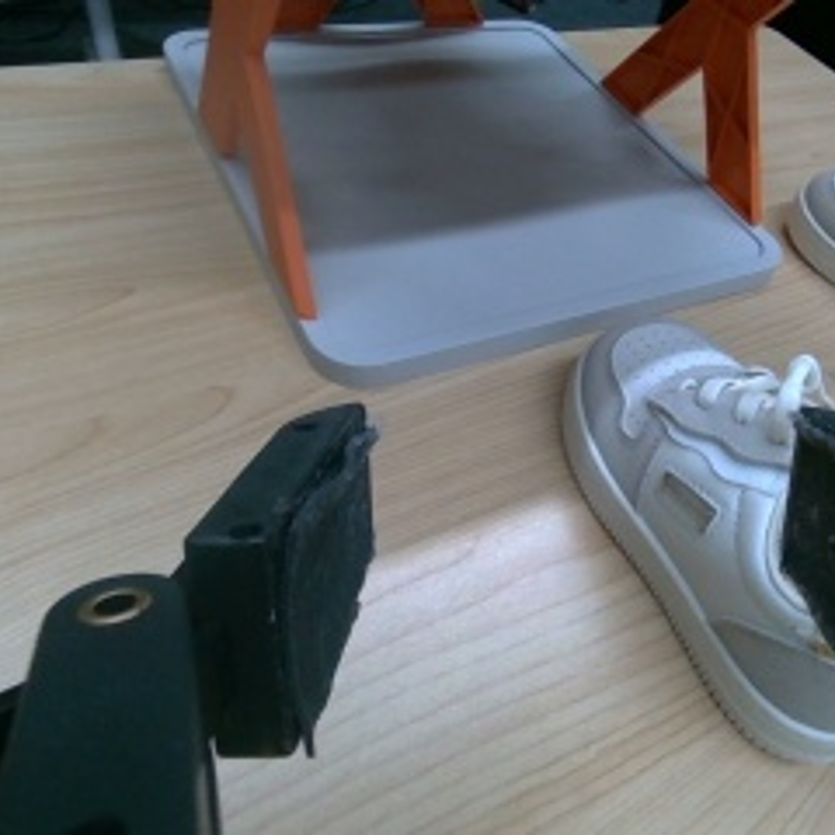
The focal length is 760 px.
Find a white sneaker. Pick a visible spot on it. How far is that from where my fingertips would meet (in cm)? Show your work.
Where the fingertips would meet: pixel (572, 468), depth ≈ 11.4 cm
White sneaker: pixel (680, 426), depth ≈ 23.3 cm
Ahead = object depth - fingertip depth = 23.3 - 11.4 = 11.9 cm
Right of the fingertips ≈ 4.3 cm
Down from the fingertips ≈ -0.5 cm
Straight-line distance = √(ahead² + right² + down²) = √(11.9² + 4.3² + (-0.5)²) = 12.7 cm
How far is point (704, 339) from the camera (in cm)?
28.2
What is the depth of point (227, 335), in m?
0.289
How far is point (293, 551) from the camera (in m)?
0.069
